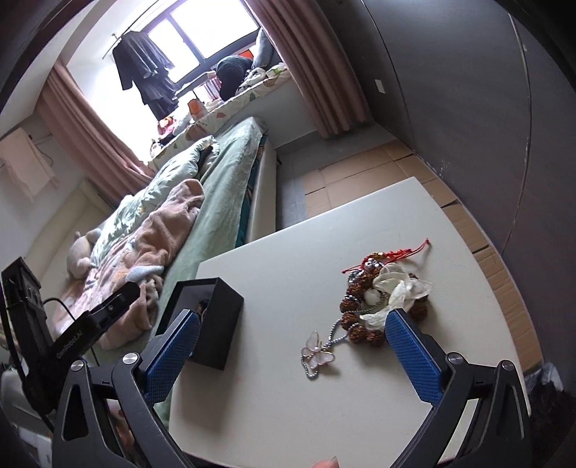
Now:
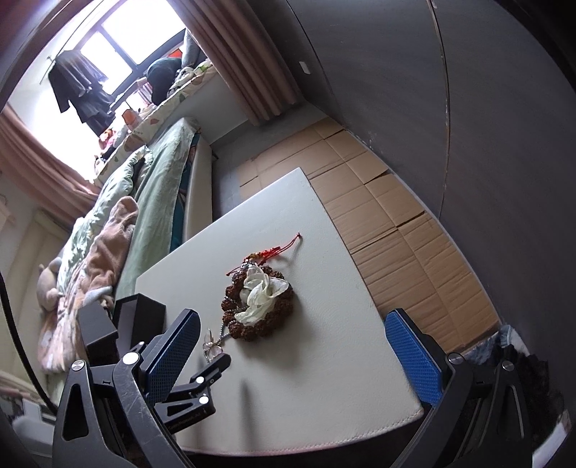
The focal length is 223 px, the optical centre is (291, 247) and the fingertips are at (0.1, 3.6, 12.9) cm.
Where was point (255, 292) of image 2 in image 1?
[400, 290]
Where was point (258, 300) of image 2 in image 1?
[403, 300]
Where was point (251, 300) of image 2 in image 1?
[396, 298]
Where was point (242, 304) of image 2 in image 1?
[366, 306]
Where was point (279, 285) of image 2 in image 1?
[422, 287]
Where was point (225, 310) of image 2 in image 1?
[345, 310]
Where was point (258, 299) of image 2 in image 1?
[404, 298]
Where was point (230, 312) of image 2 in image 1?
[352, 313]
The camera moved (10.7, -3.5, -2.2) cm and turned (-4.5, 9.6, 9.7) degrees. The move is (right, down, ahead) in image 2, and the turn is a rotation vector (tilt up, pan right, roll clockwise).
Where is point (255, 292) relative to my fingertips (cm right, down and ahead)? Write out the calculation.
In image 1: (400, 290)
Lens distortion: too large to triangulate
Depth by eye ≈ 21.7 cm
Right of the camera = (x - centre x) · depth / focal length = (255 - 291) · 21.7 / 223 = -3.5 cm
Down from the camera = (y - centre y) · depth / focal length = (292 - 247) · 21.7 / 223 = 4.4 cm
From the fingertips = (right, down, depth) - fingertips = (-3.5, 4.4, 21.7) - (0.1, 3.6, 12.9) = (-3.6, 0.8, 8.8) cm
Between the fingers? no
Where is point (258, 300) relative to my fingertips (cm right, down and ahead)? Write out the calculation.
In image 1: (403, 300)
Lens distortion: too large to triangulate
Depth by eye ≈ 21.7 cm
Right of the camera ≈ -3.3 cm
Down from the camera ≈ 5.3 cm
From the fingertips = (right, down, depth) - fingertips = (-3.3, 5.3, 21.7) - (0.1, 3.6, 12.9) = (-3.4, 1.7, 8.8) cm
Between the fingers? no
